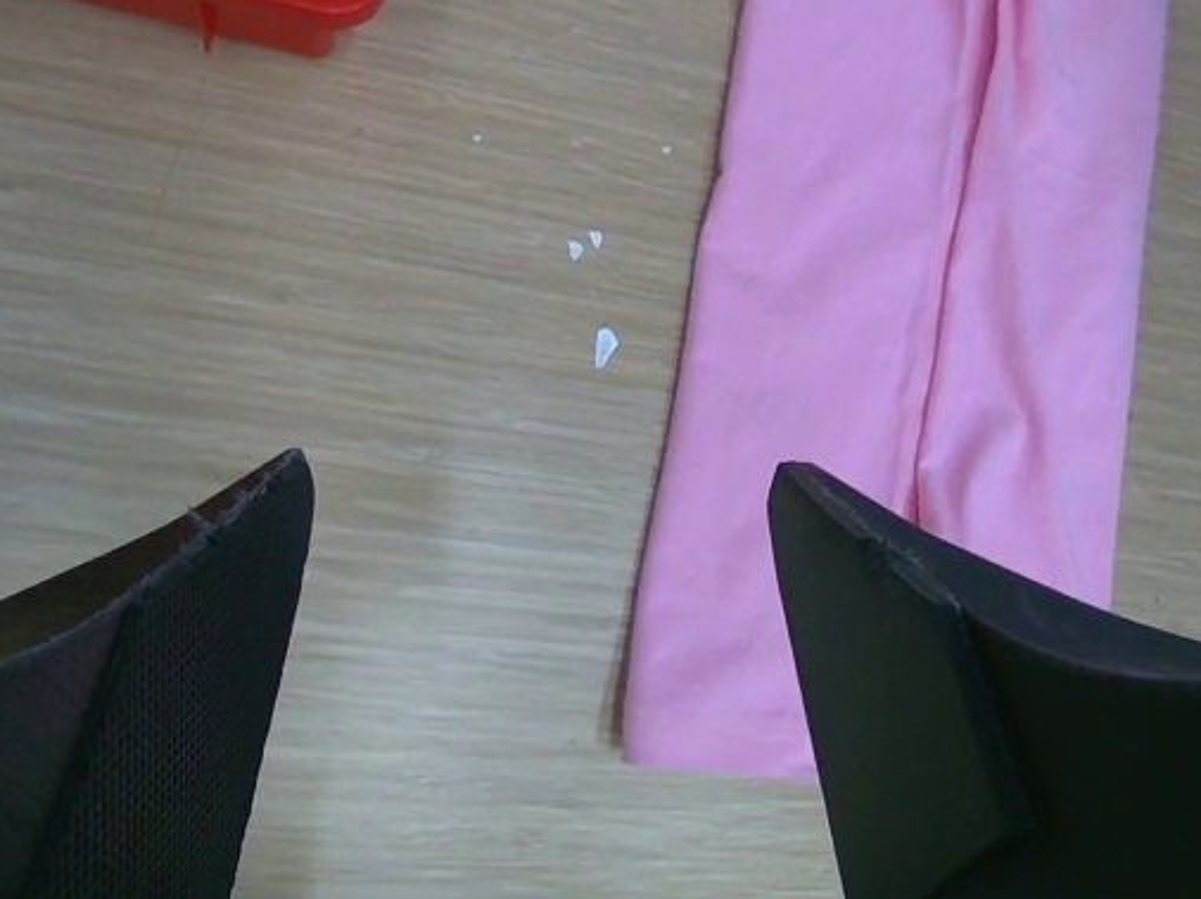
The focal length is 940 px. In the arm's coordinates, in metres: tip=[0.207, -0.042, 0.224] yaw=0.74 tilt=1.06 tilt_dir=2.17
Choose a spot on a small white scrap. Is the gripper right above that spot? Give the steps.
Small white scrap: pixel (606, 345)
Going straight down, the gripper lands at: (409, 502)
Error right in the image: about 0.078 m
Error up in the image: about 0.064 m
Image right, in the arm's axes = (cos(yaw), sin(yaw)) = (cos(0.74), sin(0.74)) = (0.738, 0.674)
Image up, in the arm's axes = (-sin(yaw), cos(yaw)) = (-0.674, 0.738)
Move = error right * image right + error up * image up = 0.078 * (0.738, 0.674) + 0.064 * (-0.674, 0.738) = (0.014, 0.100) m
New position = tip + move = (0.207, -0.042) + (0.014, 0.100) = (0.221, 0.058) m
Length of the move = sqrt(0.014^2 + 0.100^2) = 0.101 m
Lined up (within 0.02 m)? 0.101 >= 0.02, so no
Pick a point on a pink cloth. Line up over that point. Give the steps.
Pink cloth: pixel (912, 321)
Going straight down, the gripper lands at: (409, 502)
Error right in the image: about 0.221 m
Error up in the image: about 0.082 m
Image right, in the arm's axes = (cos(yaw), sin(yaw)) = (cos(0.74), sin(0.74)) = (0.738, 0.674)
Image up, in the arm's axes = (-sin(yaw), cos(yaw)) = (-0.674, 0.738)
Move = error right * image right + error up * image up = 0.221 * (0.738, 0.674) + 0.082 * (-0.674, 0.738) = (0.108, 0.209) m
New position = tip + move = (0.207, -0.042) + (0.108, 0.209) = (0.315, 0.167) m
Length of the move = sqrt(0.108^2 + 0.209^2) = 0.235 m
Lined up before moving (within 0.02 m)? 0.235 >= 0.02, so no
